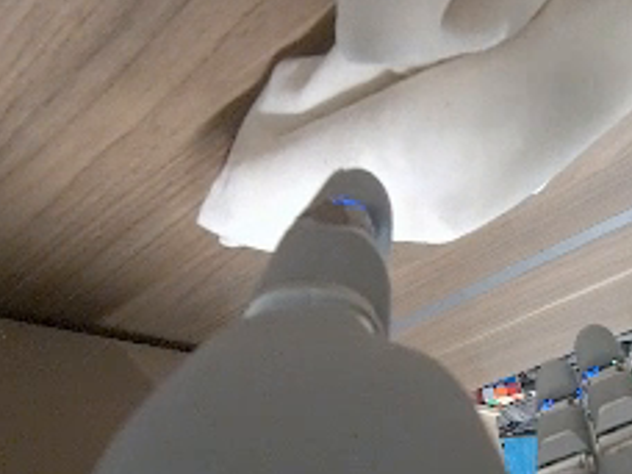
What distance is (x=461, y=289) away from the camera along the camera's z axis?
1.423 ft

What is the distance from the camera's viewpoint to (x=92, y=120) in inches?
10.18

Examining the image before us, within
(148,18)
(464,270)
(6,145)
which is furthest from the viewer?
(464,270)

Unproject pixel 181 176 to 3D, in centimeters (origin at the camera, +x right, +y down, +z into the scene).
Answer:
(-5.1, -2.1, 28.9)

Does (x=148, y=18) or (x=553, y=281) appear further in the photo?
(x=553, y=281)

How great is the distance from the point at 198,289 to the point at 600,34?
274 millimetres

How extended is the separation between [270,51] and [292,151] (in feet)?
0.112

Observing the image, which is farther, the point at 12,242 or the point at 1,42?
the point at 12,242

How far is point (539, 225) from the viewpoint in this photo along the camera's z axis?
366 millimetres

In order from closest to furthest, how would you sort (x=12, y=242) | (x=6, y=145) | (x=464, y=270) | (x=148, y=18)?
(x=148, y=18)
(x=6, y=145)
(x=12, y=242)
(x=464, y=270)

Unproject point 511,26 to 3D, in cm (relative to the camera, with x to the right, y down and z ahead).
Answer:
(5.3, -5.2, 16.7)

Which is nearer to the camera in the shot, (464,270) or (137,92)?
(137,92)

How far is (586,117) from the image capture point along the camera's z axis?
167 mm

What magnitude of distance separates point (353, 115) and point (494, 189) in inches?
1.96

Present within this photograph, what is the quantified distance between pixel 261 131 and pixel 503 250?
211 mm

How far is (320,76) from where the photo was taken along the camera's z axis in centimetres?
21.6

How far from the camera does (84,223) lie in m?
0.314

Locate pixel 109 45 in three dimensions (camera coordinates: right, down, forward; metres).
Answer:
(-0.060, -0.053, 0.230)

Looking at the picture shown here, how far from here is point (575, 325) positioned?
54.8 cm

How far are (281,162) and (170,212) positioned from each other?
10.1 centimetres

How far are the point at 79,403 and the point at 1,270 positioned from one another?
0.249 feet

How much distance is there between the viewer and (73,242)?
32.7 cm

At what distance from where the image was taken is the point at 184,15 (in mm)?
221
